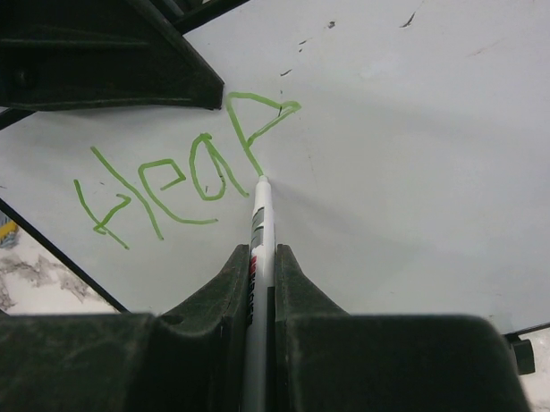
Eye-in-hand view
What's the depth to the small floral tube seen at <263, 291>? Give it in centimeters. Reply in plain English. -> I can't spot any small floral tube.
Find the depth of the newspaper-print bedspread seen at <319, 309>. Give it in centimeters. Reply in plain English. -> I'd need a view that shows the newspaper-print bedspread, and this one doesn't.
depth of the white marker pen seen at <260, 215>
Give it in centimeters. Reply in plain English. -> The z-distance from the camera to the white marker pen seen at <260, 215> is 15.3 cm.
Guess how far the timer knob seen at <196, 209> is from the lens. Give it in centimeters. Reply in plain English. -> I can't see the timer knob here.
